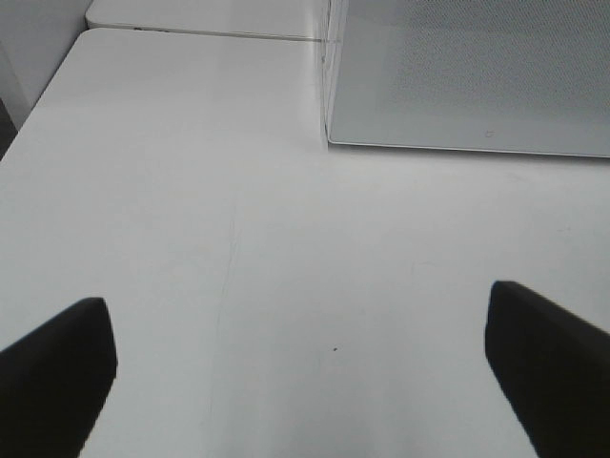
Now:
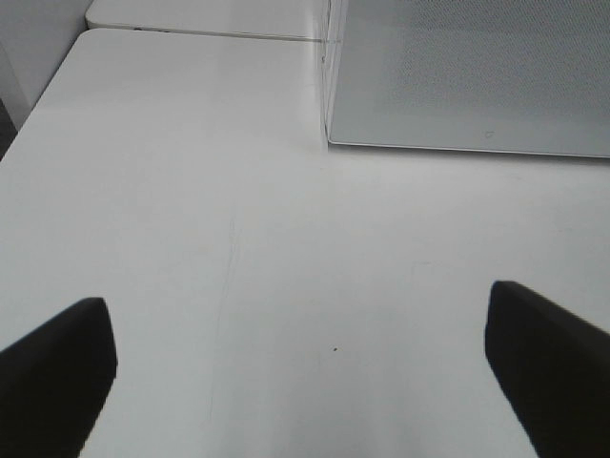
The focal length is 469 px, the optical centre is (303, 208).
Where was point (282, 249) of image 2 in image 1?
[282, 249]
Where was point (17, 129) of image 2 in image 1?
[17, 129]
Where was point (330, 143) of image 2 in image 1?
[330, 143]
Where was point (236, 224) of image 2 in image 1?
[236, 224]
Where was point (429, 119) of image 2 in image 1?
[429, 119]
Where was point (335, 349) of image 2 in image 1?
[334, 349]
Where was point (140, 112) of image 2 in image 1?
[140, 111]
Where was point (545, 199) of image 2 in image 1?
[546, 199]
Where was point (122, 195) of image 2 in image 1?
[122, 194]
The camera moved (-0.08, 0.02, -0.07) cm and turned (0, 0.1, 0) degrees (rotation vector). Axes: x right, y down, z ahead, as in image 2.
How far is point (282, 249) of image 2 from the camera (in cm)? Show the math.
In image 1: (282, 249)
Lens distortion: small
Corrected for the turn = (282, 249) rotated by (0, -0.1, 0) degrees = (281, 249)
Shift in x = 281 − 282 = -1 px, too small to triangulate
Depth by eye ≈ 45.6 cm
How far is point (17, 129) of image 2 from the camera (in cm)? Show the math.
In image 1: (17, 129)
Lens distortion: small
Corrected for the turn = (17, 129) rotated by (0, -0.1, 0) degrees = (16, 129)
Shift in x = 16 − 17 = -1 px, too small to triangulate
Depth by eye ≈ 65.7 cm
